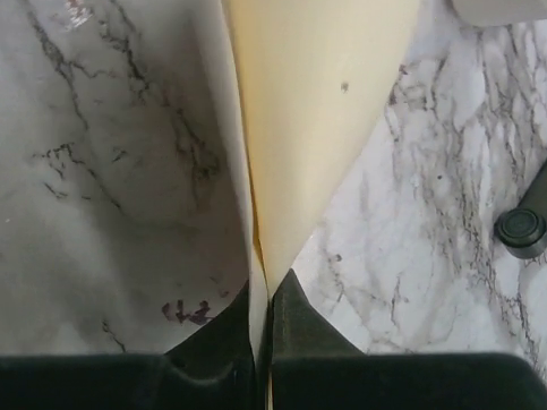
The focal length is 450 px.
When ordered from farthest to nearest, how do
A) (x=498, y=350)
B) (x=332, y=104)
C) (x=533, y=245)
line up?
(x=498, y=350) → (x=533, y=245) → (x=332, y=104)

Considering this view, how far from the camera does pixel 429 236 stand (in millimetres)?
236

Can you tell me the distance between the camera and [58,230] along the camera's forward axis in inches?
5.63

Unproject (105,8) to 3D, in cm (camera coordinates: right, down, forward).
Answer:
(-5.0, -5.9, 13.7)

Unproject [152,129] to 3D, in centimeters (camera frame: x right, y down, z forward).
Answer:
(-4.0, -2.5, 15.1)

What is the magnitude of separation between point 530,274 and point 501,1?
200 mm

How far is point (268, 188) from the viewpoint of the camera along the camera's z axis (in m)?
0.100

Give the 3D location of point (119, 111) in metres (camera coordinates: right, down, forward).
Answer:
(-0.049, -0.030, 0.145)

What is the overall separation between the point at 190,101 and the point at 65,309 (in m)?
0.082

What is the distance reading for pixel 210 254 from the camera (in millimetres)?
172

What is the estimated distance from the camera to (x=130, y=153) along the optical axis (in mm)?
149

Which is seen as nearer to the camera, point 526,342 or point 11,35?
point 11,35

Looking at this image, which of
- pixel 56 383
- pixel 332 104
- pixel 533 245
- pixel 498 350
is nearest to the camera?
pixel 56 383

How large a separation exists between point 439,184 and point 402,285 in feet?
0.189

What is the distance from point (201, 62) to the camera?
0.507ft

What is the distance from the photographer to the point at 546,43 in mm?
253

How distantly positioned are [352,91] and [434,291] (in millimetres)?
181

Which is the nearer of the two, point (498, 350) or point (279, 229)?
point (279, 229)

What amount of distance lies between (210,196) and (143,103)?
0.132 ft

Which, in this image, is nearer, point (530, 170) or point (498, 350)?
point (530, 170)

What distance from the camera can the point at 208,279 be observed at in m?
0.174

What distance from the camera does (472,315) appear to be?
0.899 feet

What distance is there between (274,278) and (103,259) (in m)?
0.072
